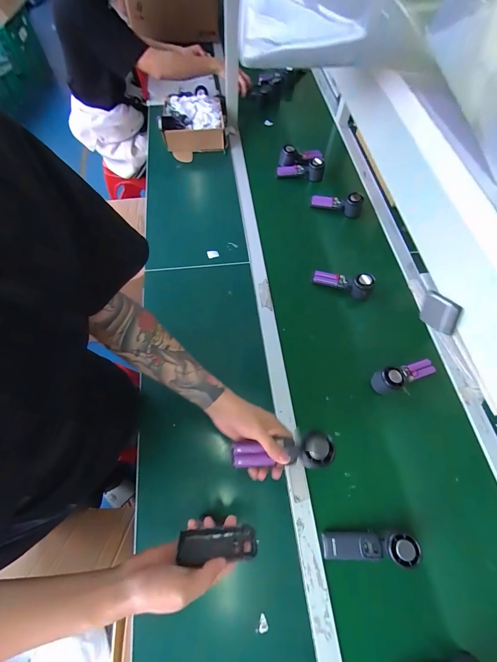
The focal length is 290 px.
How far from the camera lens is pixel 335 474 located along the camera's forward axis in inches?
23.81

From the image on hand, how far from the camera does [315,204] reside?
3.069 ft

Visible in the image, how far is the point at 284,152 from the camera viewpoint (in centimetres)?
97.7

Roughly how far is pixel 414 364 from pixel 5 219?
29.90 inches

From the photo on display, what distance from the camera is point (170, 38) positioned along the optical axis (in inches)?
52.39

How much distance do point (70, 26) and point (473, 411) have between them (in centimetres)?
175.0

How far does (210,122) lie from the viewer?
3.320ft

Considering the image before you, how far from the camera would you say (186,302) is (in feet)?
2.636

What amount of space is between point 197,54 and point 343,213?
93.9 cm

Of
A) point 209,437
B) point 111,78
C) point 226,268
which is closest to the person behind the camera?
point 209,437

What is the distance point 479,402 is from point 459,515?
270 mm

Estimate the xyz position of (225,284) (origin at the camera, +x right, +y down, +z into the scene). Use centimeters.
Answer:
(-6.3, -12.7, 78.5)

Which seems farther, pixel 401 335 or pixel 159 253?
pixel 159 253

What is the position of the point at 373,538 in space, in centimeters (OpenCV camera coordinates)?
(23.0, 38.2, 52.7)

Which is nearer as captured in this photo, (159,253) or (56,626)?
(56,626)

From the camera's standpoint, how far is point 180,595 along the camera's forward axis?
318mm

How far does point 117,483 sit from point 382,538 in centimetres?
99.8

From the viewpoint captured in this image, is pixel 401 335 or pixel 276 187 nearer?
pixel 401 335

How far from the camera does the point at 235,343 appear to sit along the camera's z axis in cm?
85.2

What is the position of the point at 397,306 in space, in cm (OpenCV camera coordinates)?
(40.7, -6.7, 78.3)

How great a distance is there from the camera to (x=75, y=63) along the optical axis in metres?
1.085

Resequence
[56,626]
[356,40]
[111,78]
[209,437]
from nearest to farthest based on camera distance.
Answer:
[356,40], [56,626], [209,437], [111,78]

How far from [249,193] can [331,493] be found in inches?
35.16
